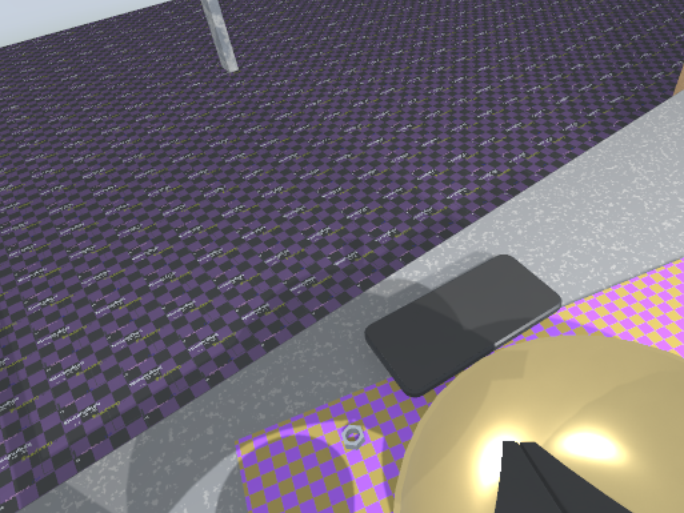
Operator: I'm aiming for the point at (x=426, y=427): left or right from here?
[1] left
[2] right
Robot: 1
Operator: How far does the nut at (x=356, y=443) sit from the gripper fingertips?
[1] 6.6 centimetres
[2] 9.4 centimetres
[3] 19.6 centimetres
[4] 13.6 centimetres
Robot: 3
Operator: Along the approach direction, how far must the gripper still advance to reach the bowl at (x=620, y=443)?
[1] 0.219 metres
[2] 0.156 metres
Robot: 2
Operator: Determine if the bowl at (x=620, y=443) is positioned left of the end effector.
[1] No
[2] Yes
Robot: 1
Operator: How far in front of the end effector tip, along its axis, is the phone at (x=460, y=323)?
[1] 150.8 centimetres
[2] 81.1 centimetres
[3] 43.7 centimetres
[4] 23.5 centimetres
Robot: 4
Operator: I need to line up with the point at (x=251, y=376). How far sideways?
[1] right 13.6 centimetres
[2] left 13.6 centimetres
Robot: 2
